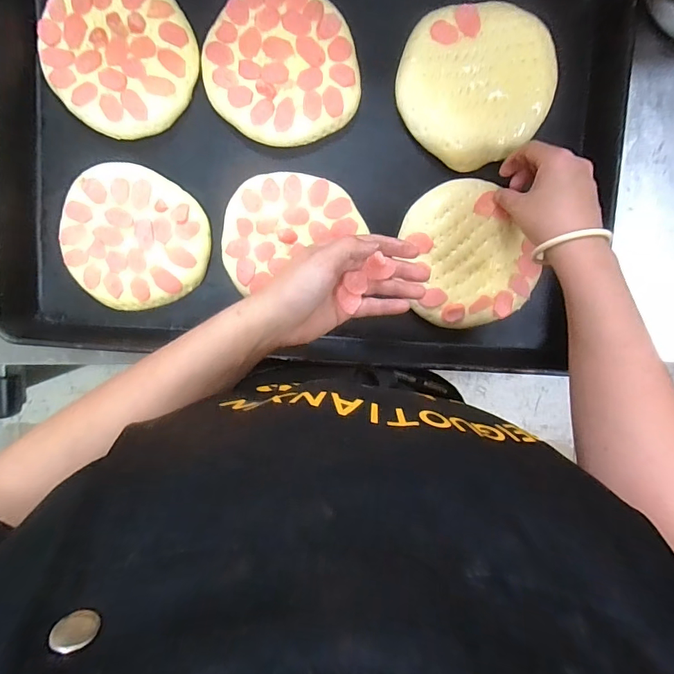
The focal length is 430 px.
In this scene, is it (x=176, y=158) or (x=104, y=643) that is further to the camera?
(x=176, y=158)

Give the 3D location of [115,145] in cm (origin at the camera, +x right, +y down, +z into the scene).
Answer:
(-22.8, -19.9, 43.5)

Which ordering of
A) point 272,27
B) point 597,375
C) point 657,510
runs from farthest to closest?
point 272,27, point 597,375, point 657,510

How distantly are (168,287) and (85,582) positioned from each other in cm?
34.3

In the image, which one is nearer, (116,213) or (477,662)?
(477,662)

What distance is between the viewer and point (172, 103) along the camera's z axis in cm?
42.4

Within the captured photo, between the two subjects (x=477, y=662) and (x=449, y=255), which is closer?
(x=477, y=662)

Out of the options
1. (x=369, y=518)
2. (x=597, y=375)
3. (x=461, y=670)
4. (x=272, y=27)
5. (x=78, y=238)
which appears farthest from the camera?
(x=78, y=238)

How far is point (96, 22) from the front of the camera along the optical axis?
40.4 centimetres

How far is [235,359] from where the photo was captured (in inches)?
12.54

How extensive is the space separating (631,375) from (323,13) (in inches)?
16.34

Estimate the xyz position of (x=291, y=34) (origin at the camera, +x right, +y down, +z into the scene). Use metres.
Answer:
(-0.044, -0.294, 0.398)

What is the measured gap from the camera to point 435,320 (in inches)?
17.69

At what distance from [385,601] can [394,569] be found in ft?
0.047

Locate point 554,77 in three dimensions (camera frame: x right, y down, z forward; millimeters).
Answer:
(213, -256, 401)

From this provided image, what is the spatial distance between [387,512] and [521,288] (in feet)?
1.089

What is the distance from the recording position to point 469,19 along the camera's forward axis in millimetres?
394

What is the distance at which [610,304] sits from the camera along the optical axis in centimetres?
31.4

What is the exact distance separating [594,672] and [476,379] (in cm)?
131.1

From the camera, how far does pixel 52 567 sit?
147 mm

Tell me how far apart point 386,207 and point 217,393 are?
26.6 cm

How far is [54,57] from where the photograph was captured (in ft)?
1.372

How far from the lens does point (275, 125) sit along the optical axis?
420mm
